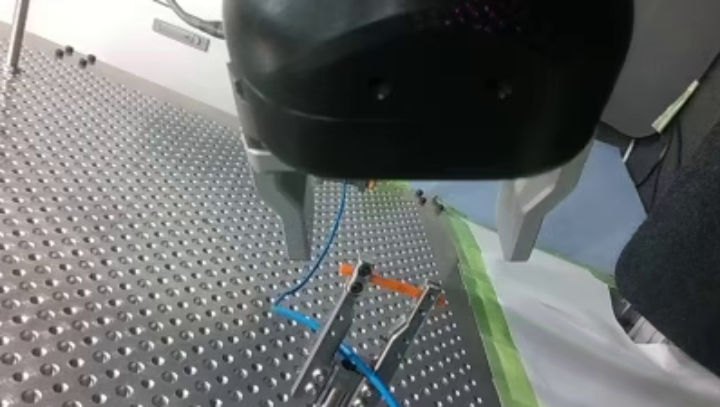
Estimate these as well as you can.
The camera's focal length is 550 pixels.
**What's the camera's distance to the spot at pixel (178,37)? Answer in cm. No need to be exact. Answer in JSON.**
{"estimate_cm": 112}

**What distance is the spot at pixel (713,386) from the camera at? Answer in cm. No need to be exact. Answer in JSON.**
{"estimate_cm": 70}

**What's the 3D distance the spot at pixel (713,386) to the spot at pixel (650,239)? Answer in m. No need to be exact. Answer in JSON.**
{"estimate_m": 0.23}

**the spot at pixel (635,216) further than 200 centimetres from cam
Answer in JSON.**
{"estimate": false}

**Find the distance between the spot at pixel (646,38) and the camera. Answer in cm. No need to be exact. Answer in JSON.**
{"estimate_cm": 120}

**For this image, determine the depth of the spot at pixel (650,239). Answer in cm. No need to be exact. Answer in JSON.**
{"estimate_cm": 85}

